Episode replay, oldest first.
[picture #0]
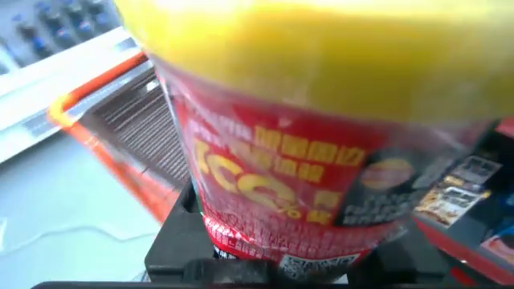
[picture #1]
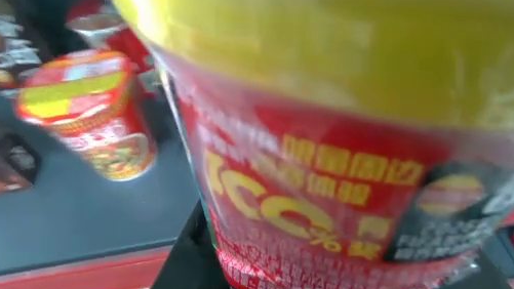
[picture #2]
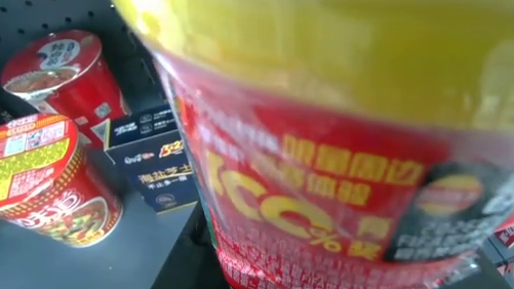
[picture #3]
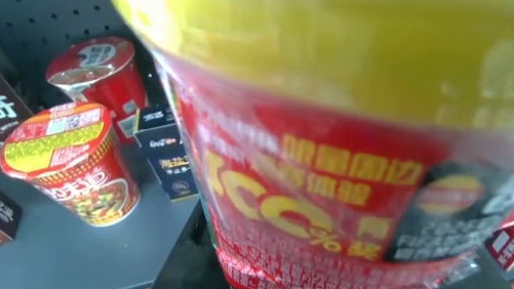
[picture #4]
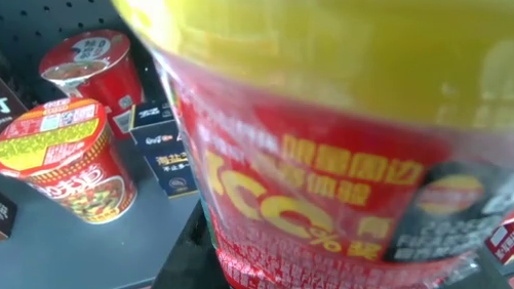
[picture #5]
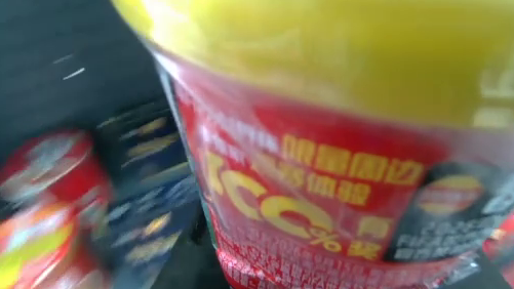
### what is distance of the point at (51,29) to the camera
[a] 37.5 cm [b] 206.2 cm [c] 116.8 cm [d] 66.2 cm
[a] 37.5 cm

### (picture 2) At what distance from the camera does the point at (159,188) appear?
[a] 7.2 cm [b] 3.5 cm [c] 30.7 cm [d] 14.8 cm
[c] 30.7 cm

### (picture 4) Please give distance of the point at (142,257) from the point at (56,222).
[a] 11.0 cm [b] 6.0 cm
[a] 11.0 cm

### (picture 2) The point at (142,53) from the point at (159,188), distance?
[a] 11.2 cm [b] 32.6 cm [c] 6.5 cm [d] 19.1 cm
[d] 19.1 cm

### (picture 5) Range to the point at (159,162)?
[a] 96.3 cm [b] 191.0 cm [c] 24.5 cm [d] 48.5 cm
[d] 48.5 cm

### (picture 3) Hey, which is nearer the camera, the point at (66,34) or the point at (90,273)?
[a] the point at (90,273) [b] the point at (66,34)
[a] the point at (90,273)

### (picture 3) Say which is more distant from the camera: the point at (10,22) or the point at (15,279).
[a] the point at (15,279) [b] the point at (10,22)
[b] the point at (10,22)

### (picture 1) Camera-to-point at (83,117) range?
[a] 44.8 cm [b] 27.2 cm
[b] 27.2 cm

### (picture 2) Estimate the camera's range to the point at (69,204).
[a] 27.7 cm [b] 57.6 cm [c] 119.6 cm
[a] 27.7 cm

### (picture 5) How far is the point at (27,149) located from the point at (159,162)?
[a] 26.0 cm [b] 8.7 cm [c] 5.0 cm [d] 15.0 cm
[d] 15.0 cm

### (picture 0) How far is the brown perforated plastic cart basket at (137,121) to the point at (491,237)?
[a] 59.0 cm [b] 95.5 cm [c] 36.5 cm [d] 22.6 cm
[b] 95.5 cm

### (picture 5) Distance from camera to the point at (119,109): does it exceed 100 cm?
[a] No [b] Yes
[a] No

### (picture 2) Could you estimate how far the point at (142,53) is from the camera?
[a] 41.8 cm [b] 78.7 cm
[a] 41.8 cm

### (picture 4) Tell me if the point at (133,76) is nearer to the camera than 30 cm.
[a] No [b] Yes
[a] No

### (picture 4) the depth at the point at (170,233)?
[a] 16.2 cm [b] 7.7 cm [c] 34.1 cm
[c] 34.1 cm

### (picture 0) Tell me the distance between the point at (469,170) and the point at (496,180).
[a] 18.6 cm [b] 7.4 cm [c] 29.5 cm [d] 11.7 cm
[b] 7.4 cm

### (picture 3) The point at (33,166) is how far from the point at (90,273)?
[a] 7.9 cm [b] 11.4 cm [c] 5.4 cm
[b] 11.4 cm

